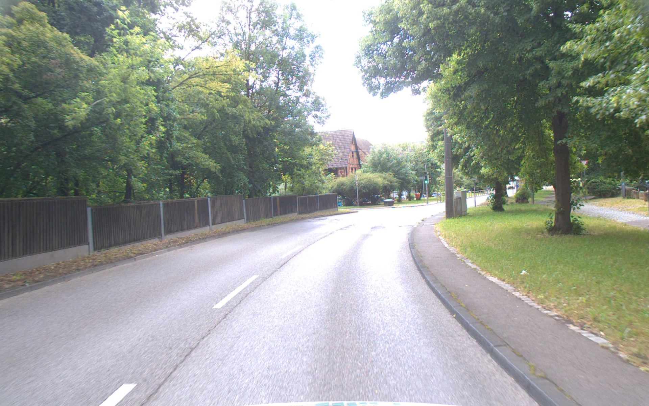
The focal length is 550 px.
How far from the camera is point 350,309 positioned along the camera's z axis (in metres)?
7.57

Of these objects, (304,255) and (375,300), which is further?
(304,255)

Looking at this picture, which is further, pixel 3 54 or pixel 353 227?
pixel 353 227

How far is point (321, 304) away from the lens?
7.77 metres

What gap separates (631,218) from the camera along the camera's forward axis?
69.6 feet

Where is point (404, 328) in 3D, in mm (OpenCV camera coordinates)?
(885, 1455, 6474)

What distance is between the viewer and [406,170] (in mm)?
68405

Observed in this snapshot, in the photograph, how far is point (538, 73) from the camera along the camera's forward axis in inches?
550

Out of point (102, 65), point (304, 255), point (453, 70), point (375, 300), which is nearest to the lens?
point (375, 300)

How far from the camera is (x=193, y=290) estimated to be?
8.91 m

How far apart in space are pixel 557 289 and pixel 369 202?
5762cm

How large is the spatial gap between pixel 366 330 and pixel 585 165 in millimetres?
14461

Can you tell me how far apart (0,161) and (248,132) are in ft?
42.2

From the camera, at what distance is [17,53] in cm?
1013

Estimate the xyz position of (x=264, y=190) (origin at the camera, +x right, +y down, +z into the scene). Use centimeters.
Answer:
(-378, -47, 3165)

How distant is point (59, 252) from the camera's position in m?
10.6

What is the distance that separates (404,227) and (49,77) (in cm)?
1760

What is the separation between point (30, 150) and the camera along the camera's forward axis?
11915mm

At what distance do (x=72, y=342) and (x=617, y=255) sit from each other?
9.09m

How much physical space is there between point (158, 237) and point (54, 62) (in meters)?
6.48

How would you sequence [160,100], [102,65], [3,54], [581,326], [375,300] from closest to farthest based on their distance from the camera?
1. [581,326]
2. [375,300]
3. [3,54]
4. [102,65]
5. [160,100]

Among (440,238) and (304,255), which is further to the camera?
(440,238)

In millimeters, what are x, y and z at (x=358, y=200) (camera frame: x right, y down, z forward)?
(3230, 97, 62396)
